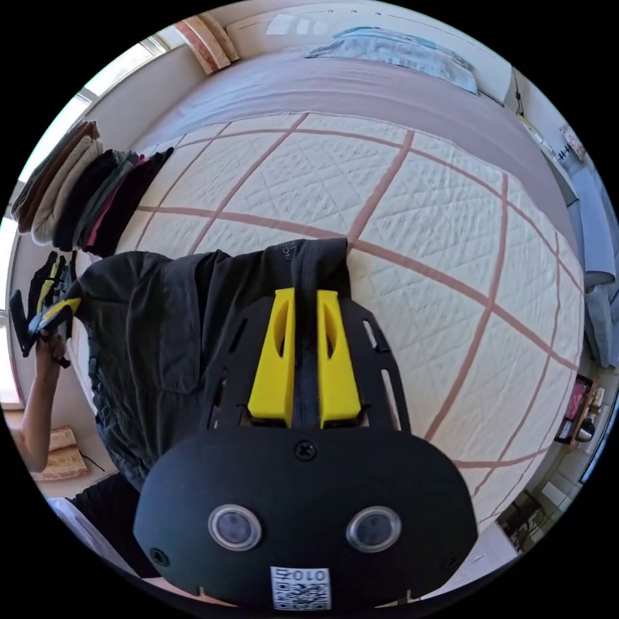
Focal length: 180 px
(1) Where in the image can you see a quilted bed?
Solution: column 450, row 213
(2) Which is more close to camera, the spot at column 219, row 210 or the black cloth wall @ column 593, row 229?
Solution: not in the image
